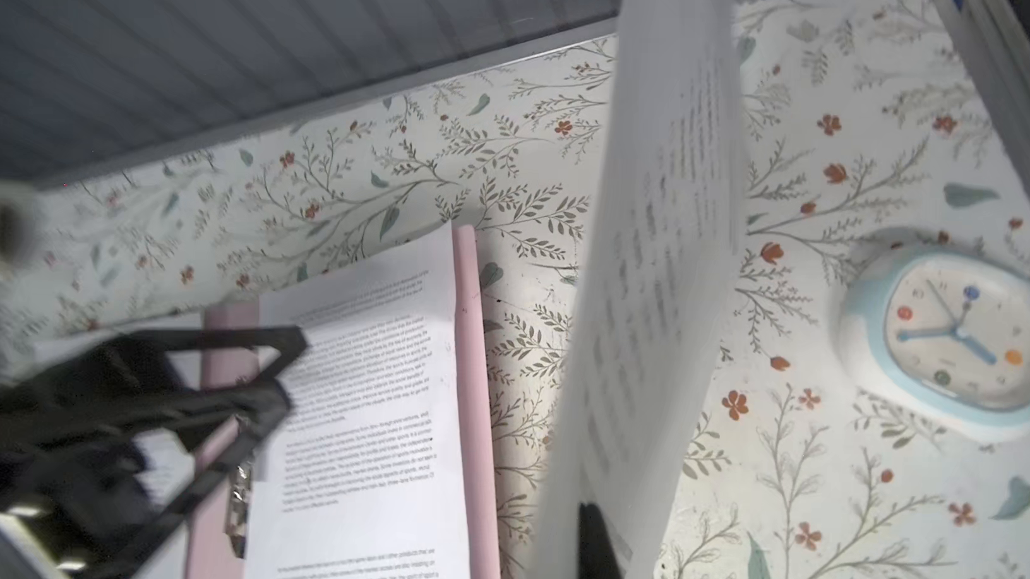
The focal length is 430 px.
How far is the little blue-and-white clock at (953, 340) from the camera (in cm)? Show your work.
Physical size ~ 9.2 cm
Edge pixels: (920, 414), (989, 262)
Size in pixels = sqrt((989 - 920)**2 + (414 - 262)**2) = 167 px
Distance = focal length * physical size / size in pixels = 430 * 9.2 / 167 = 23.7 cm
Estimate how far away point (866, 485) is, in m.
0.254
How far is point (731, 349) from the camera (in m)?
0.294
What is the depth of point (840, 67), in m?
0.336
